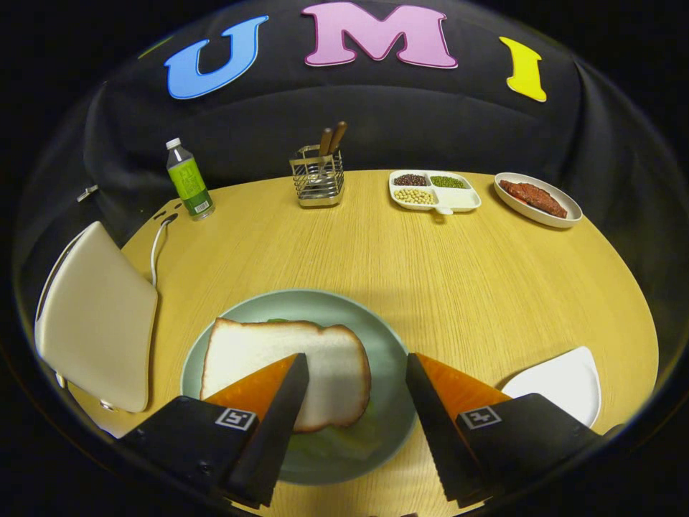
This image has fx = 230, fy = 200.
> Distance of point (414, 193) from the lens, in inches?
14
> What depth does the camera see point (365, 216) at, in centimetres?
35
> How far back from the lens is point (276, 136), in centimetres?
48
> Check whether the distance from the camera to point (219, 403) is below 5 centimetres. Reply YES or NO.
NO
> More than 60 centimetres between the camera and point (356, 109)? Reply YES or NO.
NO
